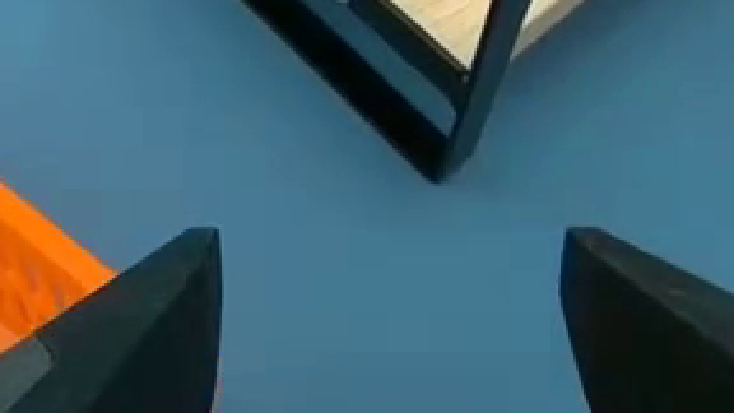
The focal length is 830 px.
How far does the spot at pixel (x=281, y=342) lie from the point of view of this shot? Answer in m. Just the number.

0.178

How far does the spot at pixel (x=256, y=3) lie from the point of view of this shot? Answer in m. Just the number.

0.210

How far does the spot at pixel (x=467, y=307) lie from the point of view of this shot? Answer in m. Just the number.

0.184

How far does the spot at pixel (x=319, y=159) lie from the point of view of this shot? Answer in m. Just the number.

0.196

